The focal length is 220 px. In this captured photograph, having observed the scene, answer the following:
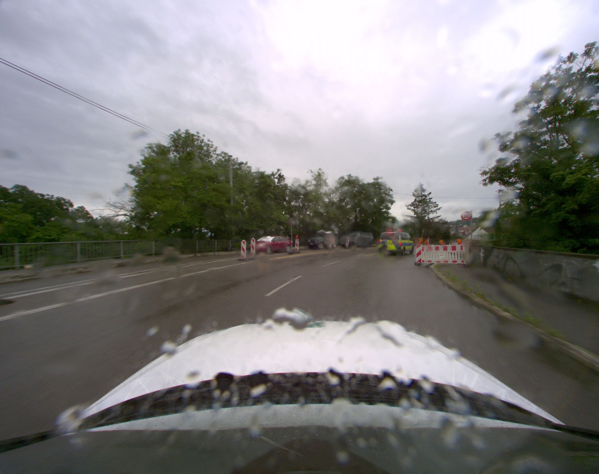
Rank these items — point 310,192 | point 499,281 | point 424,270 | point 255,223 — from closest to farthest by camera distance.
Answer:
point 499,281, point 424,270, point 255,223, point 310,192

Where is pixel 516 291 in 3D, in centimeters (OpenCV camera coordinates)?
(545, 141, 573)

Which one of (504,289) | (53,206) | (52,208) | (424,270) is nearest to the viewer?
(504,289)

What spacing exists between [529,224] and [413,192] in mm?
35655

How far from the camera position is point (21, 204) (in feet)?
126

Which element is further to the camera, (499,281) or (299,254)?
(299,254)

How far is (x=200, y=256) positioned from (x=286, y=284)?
9.89 metres

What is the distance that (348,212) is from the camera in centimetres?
3156

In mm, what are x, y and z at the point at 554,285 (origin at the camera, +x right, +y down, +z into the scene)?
(6025, 1178, 5372)

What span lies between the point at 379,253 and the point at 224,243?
14444 millimetres

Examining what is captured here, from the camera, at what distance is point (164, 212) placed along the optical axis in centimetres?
1469

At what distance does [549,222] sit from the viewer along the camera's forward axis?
13401 millimetres

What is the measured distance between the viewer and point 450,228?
39.1 m

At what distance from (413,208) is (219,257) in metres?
45.5

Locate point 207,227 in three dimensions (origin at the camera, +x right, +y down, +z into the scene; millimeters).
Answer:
(-8746, -767, 20297)

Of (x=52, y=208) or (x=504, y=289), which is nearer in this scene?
(x=504, y=289)

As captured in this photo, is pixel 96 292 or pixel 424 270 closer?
pixel 96 292

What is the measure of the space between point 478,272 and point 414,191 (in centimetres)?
4371

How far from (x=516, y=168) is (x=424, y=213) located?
3437cm

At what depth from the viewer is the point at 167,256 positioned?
14157mm

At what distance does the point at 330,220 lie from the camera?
35113 mm

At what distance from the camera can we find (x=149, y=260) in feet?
38.4

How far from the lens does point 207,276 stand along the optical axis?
27.5ft
